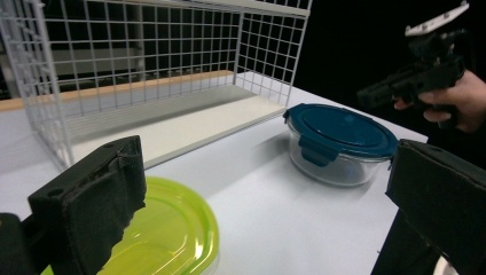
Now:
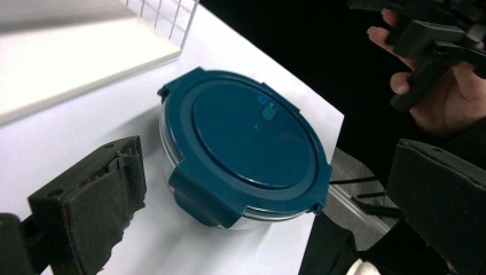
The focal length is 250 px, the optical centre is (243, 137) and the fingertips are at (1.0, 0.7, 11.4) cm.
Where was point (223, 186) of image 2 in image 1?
[328, 142]
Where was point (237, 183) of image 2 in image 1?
[337, 142]
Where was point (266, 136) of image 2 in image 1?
[350, 127]
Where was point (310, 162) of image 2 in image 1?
[382, 137]
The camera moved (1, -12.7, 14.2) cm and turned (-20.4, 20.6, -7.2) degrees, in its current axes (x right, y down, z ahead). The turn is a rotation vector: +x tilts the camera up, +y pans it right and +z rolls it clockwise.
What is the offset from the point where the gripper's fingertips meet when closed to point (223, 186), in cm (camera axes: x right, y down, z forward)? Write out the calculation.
Match in image 1: (328, 142)
Lens distortion: small
Without the rotation = (328, 142) rotated by (20.4, -20.6, 7.2) degrees = (241, 56)
Shift in y = 56 - 186 = -130 px
Pixels from centre = 56 - 137 = -81 px
Depth = (focal length * move down - pixels from centre * move ahead) / shift = (250 * (-12.7) - (-81) * 14.2) / (-130) = (-3175 - (-1150.2)) / (-130) = -2024.8 / (-130) = 15.6 cm
Right of the camera = (x - centre x) * depth / focal length = (223 - 243) * 15.6 / 250 = -1.2 cm
Down from the camera = (y - centre y) * depth / focal length = (186 - 137) * 15.6 / 250 = 3.1 cm
From the fingertips = (right, down, depth) - fingertips = (-1.2, 3.1, 15.6) - (1.0, 0.7, 11.4) = (-2.2, 2.4, 4.2) cm
Between the fingers? no
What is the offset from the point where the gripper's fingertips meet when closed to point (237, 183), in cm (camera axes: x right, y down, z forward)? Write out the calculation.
Match in image 1: (337, 142)
Lens distortion: small
Without the rotation = (337, 142) rotated by (20.4, -20.6, 7.2) degrees = (249, 58)
Shift in y = 58 - 183 = -125 px
Pixels from centre = 58 - 137 = -79 px
Depth = (focal length * move down - pixels from centre * move ahead) / shift = (250 * (-12.7) - (-79) * 14.2) / (-125) = (-3175 - (-1121.8)) / (-125) = -2053.2 / (-125) = 16.4 cm
Right of the camera = (x - centre x) * depth / focal length = (237 - 243) * 16.4 / 250 = -0.4 cm
Down from the camera = (y - centre y) * depth / focal length = (183 - 137) * 16.4 / 250 = 3.0 cm
From the fingertips = (right, down, depth) - fingertips = (-0.4, 3.0, 16.4) - (1.0, 0.7, 11.4) = (-1.4, 2.3, 5.0) cm
Between the fingers? no
